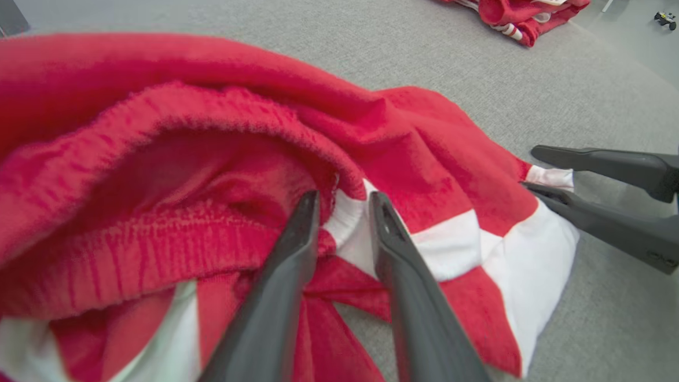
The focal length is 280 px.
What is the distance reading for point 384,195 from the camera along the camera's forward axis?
10.2 cm

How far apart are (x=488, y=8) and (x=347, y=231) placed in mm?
302

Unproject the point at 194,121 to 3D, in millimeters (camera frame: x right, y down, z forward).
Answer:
(-40, -19, 76)

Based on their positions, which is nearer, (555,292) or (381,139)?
(381,139)

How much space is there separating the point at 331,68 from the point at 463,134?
0.102 m

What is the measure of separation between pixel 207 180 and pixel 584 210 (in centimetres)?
18.5

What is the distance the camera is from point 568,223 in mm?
156

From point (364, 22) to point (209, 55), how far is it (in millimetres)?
211

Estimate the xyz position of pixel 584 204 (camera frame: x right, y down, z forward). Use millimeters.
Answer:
(133, 7, 151)

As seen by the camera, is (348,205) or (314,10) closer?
(348,205)

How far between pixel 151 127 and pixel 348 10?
9.82 inches

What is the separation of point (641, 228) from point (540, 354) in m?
0.080

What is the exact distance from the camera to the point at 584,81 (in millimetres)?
272

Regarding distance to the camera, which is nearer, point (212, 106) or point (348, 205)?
point (212, 106)

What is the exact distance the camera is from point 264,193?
0.098 meters

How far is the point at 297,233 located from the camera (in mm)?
83

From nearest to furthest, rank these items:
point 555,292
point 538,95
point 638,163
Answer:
point 555,292 < point 638,163 < point 538,95

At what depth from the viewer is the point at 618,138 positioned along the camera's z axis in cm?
22.7

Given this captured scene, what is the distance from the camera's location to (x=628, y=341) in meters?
0.135

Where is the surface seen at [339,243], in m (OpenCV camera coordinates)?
(0.000, 0.019, 0.105)

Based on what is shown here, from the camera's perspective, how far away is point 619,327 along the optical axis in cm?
13.7

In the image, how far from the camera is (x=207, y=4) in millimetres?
234

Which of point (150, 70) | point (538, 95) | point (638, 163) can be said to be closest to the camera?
point (150, 70)
